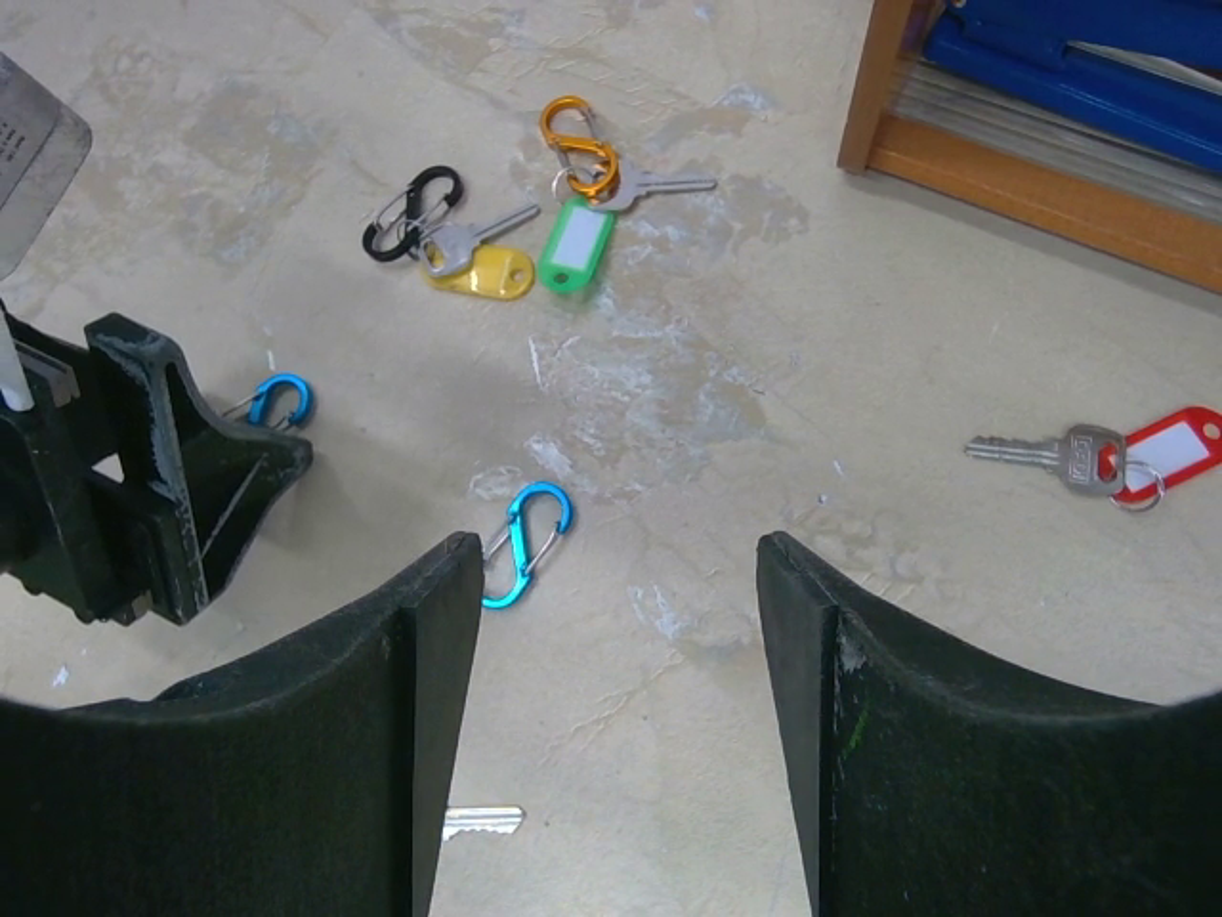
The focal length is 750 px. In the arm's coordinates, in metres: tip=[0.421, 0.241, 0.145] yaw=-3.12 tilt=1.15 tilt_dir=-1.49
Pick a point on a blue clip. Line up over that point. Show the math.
Blue clip: pixel (516, 530)
Spot straight below the gripper: (671, 599)
Error right in the picture ≈ -0.056 m
Error up in the picture ≈ 0.025 m
Picture right, in the arm's axes = (cos(yaw), sin(yaw)) = (cos(-3.12), sin(-3.12)) = (-1.000, -0.022)
Picture up, in the arm's axes = (-sin(yaw), cos(yaw)) = (0.022, -1.000)
Move = error right × picture right + error up × picture up = -0.056 × (-1.000, -0.022) + 0.025 × (0.022, -1.000) = (0.057, -0.024) m
New position = tip + move = (0.421, 0.241) + (0.057, -0.024) = (0.478, 0.217) m
Distance to move = √(0.057² + (-0.024)²) = 0.062 m
Already lined up (within 0.02 m)? 0.062 ≥ 0.02, so no
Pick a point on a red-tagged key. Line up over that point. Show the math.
Red-tagged key: pixel (1180, 447)
Spot straight below the gripper: (671, 599)
Error right in the picture ≈ 0.179 m
Error up in the picture ≈ 0.047 m
Picture right, in the arm's axes = (cos(yaw), sin(yaw)) = (cos(-3.12), sin(-3.12)) = (-1.000, -0.022)
Picture up, in the arm's axes = (-sin(yaw), cos(yaw)) = (0.022, -1.000)
Move = error right × picture right + error up × picture up = 0.179 × (-1.000, -0.022) + 0.047 × (0.022, -1.000) = (-0.178, -0.051) m
New position = tip + move = (0.421, 0.241) + (-0.178, -0.051) = (0.243, 0.190) m
Distance to move = √((-0.178)² + (-0.051)²) = 0.185 m
Already lined up (within 0.02 m)? 0.185 ≥ 0.02, so no
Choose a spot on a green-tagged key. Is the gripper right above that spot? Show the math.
Green-tagged key: pixel (569, 258)
Spot straight below the gripper: (671, 599)
Error right in the picture ≈ -0.035 m
Error up in the picture ≈ 0.131 m
Picture right, in the arm's axes = (cos(yaw), sin(yaw)) = (cos(-3.12), sin(-3.12)) = (-1.000, -0.022)
Picture up, in the arm's axes = (-sin(yaw), cos(yaw)) = (0.022, -1.000)
Move = error right × picture right + error up × picture up = -0.035 × (-1.000, -0.022) + 0.131 × (0.022, -1.000) = (0.038, -0.130) m
New position = tip + move = (0.421, 0.241) + (0.038, -0.130) = (0.459, 0.111) m
Distance to move = √(0.038² + (-0.130)²) = 0.135 m
Lined up (within 0.02 m)? 0.135 ≥ 0.02, so no
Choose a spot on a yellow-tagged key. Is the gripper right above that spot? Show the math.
Yellow-tagged key: pixel (503, 272)
Spot straight below the gripper: (671, 599)
Error right in the picture ≈ -0.065 m
Error up in the picture ≈ 0.131 m
Picture right, in the arm's axes = (cos(yaw), sin(yaw)) = (cos(-3.12), sin(-3.12)) = (-1.000, -0.022)
Picture up, in the arm's axes = (-sin(yaw), cos(yaw)) = (0.022, -1.000)
Move = error right × picture right + error up × picture up = -0.065 × (-1.000, -0.022) + 0.131 × (0.022, -1.000) = (0.068, -0.130) m
New position = tip + move = (0.421, 0.241) + (0.068, -0.130) = (0.489, 0.111) m
Distance to move = √(0.068² + (-0.130)²) = 0.147 m
Lined up (within 0.02 m)? 0.147 ≥ 0.02, so no
